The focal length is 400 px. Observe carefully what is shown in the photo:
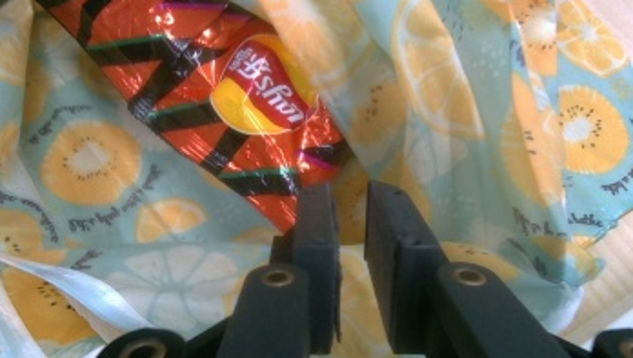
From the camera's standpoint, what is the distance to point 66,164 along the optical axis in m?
0.18

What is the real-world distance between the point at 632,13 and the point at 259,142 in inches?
10.74

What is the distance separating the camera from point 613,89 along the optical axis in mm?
203

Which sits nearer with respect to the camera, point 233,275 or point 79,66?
point 233,275

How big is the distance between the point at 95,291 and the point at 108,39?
11.2 cm

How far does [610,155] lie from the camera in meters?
0.19

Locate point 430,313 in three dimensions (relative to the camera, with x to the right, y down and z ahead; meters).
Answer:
(0.021, 0.025, 0.074)

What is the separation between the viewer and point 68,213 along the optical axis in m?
0.17

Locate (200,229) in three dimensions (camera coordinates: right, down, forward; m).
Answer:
(-0.053, 0.023, 0.181)

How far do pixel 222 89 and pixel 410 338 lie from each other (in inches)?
5.01

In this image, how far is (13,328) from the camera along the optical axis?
0.14 metres

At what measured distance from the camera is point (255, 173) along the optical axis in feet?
0.55

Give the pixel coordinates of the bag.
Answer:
(493,106)

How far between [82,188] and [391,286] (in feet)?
0.53

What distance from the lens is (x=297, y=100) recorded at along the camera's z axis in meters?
0.17

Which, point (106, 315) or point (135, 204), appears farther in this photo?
point (135, 204)

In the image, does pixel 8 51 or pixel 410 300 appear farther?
pixel 8 51

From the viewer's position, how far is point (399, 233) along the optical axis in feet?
0.26
